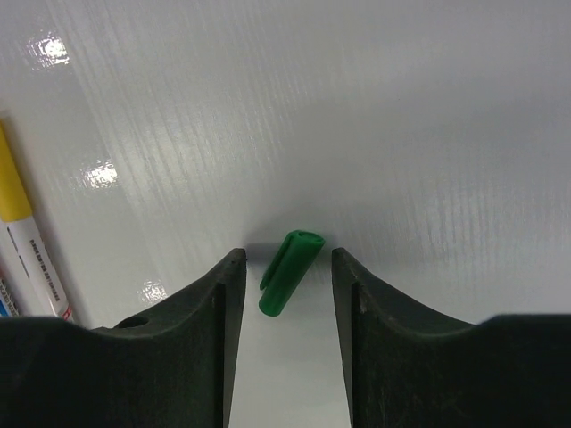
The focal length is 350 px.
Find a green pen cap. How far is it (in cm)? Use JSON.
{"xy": [302, 245], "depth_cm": 14.1}
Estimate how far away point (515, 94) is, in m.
0.125
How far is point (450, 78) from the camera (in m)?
0.125
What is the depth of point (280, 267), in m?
0.147
